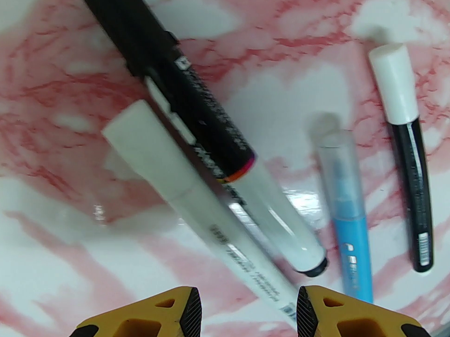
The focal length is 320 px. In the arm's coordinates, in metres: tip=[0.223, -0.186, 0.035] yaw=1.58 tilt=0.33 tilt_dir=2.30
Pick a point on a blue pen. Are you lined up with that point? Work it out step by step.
Blue pen: pixel (353, 239)
Spot straight below the gripper: (218, 257)
Gap right in the picture ~ 0.061 m
Gap up in the picture ~ -0.005 m (as if seen from straight overhead; perspective puts the point's pixel above the landing spot)
Picture right, in the arm's axes = (cos(yaw), sin(yaw)) = (cos(1.58), sin(1.58)) = (-0.009, 1.000)
Picture up, in the arm's axes = (-sin(yaw), cos(yaw)) = (-1.000, -0.009)
Move = gap right * picture right + gap up * picture up = 0.061 * (-0.009, 1.000) + (-0.005) * (-1.000, -0.009) = (0.004, 0.061) m
New position = tip + move = (0.223, -0.186) + (0.004, 0.061) = (0.227, -0.125) m
Length of the move = sqrt(0.004**2 + 0.061**2) = 0.061 m
Lined up (within 0.02 m)? 0.061 >= 0.02, so no
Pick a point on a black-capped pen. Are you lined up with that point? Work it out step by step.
Black-capped pen: pixel (207, 123)
Spot straight below the gripper: (218, 257)
Gap right in the picture ~ -0.003 m
Gap up in the picture ~ 0.050 m
Picture right, in the arm's axes = (cos(yaw), sin(yaw)) = (cos(1.58), sin(1.58)) = (-0.009, 1.000)
Picture up, in the arm's axes = (-sin(yaw), cos(yaw)) = (-1.000, -0.009)
Move = gap right * picture right + gap up * picture up = -0.003 * (-0.009, 1.000) + 0.050 * (-1.000, -0.009) = (-0.050, -0.003) m
New position = tip + move = (0.223, -0.186) + (-0.050, -0.003) = (0.173, -0.189) m
Length of the move = sqrt((-0.050)**2 + (-0.003)**2) = 0.050 m
Lined up (within 0.02 m)? 0.050 >= 0.02, so no
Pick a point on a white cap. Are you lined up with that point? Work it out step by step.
White cap: pixel (393, 79)
Spot straight below the gripper: (218, 257)
Gap right in the picture ~ 0.070 m
Gap up in the picture ~ 0.064 m
Picture right, in the arm's axes = (cos(yaw), sin(yaw)) = (cos(1.58), sin(1.58)) = (-0.009, 1.000)
Picture up, in the arm's axes = (-sin(yaw), cos(yaw)) = (-1.000, -0.009)
Move = gap right * picture right + gap up * picture up = 0.070 * (-0.009, 1.000) + 0.064 * (-1.000, -0.009) = (-0.065, 0.069) m
New position = tip + move = (0.223, -0.186) + (-0.065, 0.069) = (0.158, -0.117) m
Length of the move = sqrt((-0.065)**2 + 0.069**2) = 0.095 m
Lined up (within 0.02 m)? 0.095 >= 0.02, so no
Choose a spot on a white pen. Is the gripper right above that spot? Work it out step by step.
White pen: pixel (212, 216)
Spot straight below the gripper: (218, 257)
Gap right in the picture ~ -0.001 m
Gap up in the picture ~ 0.017 m
Picture right, in the arm's axes = (cos(yaw), sin(yaw)) = (cos(1.58), sin(1.58)) = (-0.009, 1.000)
Picture up, in the arm's axes = (-sin(yaw), cos(yaw)) = (-1.000, -0.009)
Move = gap right * picture right + gap up * picture up = -0.001 * (-0.009, 1.000) + 0.017 * (-1.000, -0.009) = (-0.017, -0.001) m
New position = tip + move = (0.223, -0.186) + (-0.017, -0.001) = (0.206, -0.187) m
Length of the move = sqrt((-0.017)**2 + (-0.001)**2) = 0.017 m
Lined up (within 0.02 m)? 0.017 < 0.02, so yes
